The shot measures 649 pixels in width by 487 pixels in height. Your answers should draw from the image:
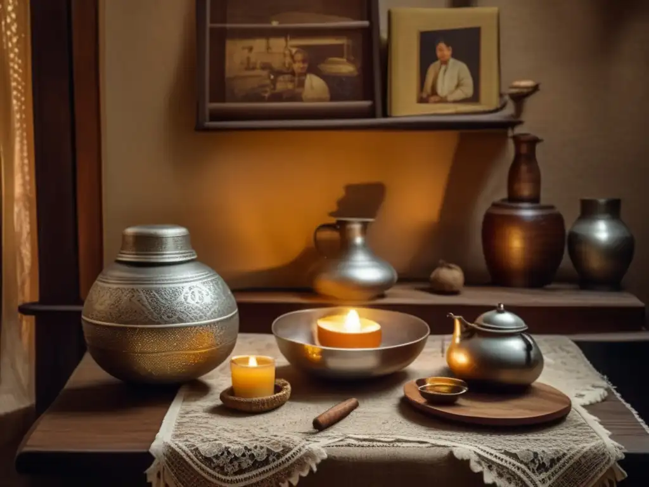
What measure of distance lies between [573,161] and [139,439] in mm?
1408

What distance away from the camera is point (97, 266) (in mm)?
1870

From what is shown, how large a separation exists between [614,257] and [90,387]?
126cm

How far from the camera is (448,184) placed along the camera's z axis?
1847mm

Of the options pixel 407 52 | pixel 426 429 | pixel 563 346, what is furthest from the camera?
pixel 407 52

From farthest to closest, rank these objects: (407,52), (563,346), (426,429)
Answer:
(407,52)
(563,346)
(426,429)

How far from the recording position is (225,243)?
187cm

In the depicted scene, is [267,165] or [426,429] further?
[267,165]

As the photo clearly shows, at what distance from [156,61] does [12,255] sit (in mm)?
708

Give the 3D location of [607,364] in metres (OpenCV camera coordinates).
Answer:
(0.66, 0.28, 1.58)

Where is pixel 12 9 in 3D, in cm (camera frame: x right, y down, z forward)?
(-88, -66, 191)

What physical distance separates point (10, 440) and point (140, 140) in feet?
3.06

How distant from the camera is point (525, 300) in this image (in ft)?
5.17

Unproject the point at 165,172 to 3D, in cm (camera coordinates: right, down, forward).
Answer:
(-44, -19, 184)

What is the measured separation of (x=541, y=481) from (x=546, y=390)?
23 cm

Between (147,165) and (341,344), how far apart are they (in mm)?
972

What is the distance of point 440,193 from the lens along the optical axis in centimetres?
185

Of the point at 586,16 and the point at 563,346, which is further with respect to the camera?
the point at 586,16

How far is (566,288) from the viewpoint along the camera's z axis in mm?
1729

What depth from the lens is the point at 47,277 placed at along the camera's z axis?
1.78m

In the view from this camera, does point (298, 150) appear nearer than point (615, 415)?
No

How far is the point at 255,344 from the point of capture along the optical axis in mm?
1383

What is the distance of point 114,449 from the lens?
865 millimetres
